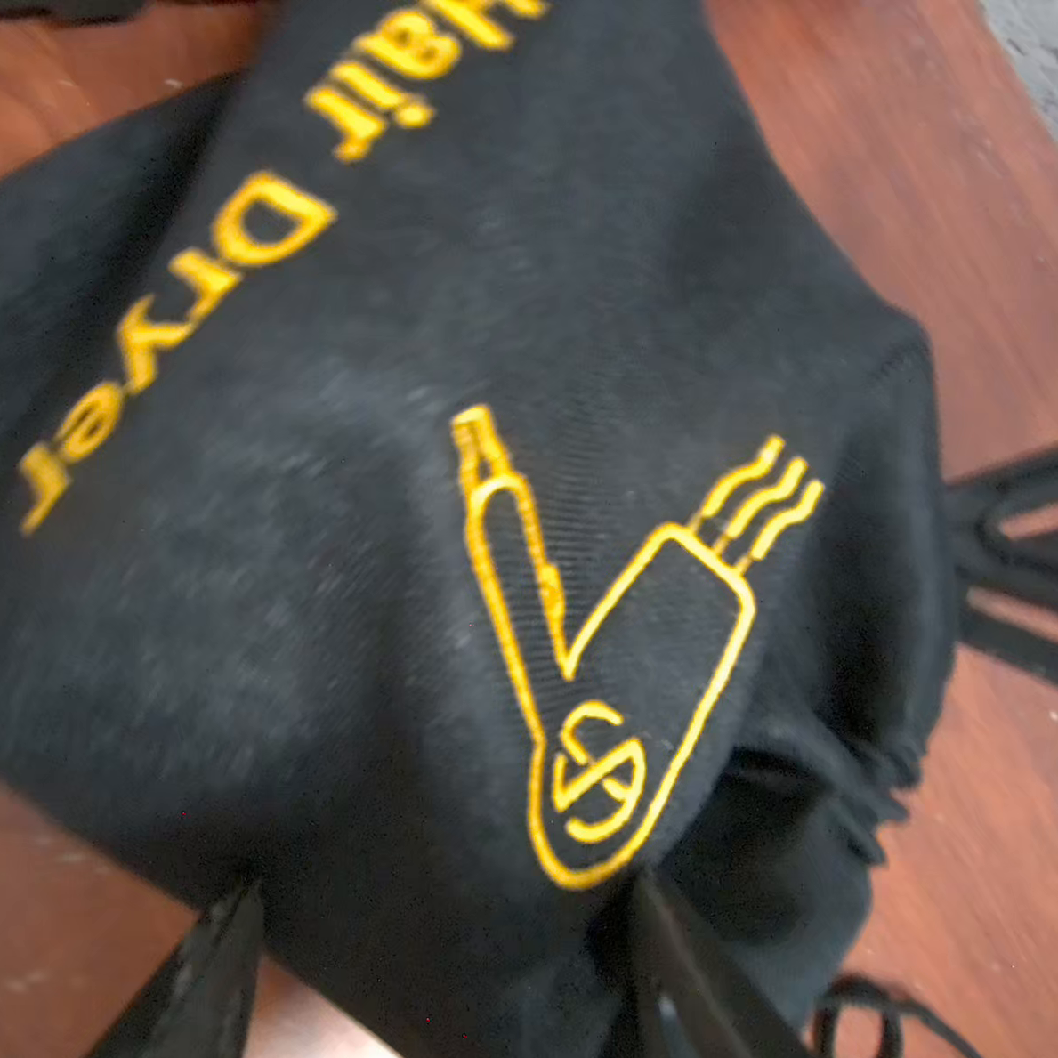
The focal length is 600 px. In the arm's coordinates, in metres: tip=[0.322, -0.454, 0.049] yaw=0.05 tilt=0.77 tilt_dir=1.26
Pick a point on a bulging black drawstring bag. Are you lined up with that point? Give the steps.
Bulging black drawstring bag: at (346, 476)
Where the gripper would land if it went straight down: (399, 845)
Gap right in the image ~ -0.020 m
Gap up in the image ~ 0.059 m
Image right, in the arm's axes = (cos(yaw), sin(yaw)) = (cos(0.05), sin(0.05)) = (0.999, 0.050)
Image up, in the arm's axes = (-sin(yaw), cos(yaw)) = (-0.050, 0.999)
Move = gap right * image right + gap up * image up = -0.020 * (0.999, 0.050) + 0.059 * (-0.050, 0.999) = (-0.023, 0.058) m
New position = tip + move = (0.322, -0.454) + (-0.023, 0.058) = (0.299, -0.396) m
Length of the move = sqrt((-0.023)**2 + 0.058**2) = 0.062 m
Lined up (within 0.02 m)? 0.062 >= 0.02, so no
